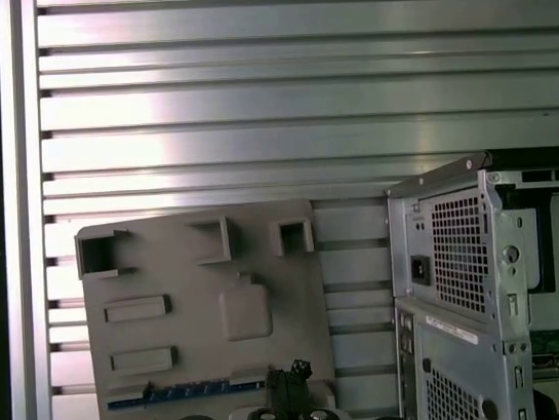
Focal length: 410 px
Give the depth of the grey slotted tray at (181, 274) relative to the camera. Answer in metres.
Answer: About 0.363m from the camera.
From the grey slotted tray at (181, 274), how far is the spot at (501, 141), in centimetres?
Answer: The distance is about 32.8cm.
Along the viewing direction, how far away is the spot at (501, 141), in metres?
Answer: Approximately 0.401m.
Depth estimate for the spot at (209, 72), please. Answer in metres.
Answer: About 0.387m from the camera.
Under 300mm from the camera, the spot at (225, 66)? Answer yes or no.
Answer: no
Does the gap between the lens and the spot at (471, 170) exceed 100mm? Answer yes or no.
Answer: yes
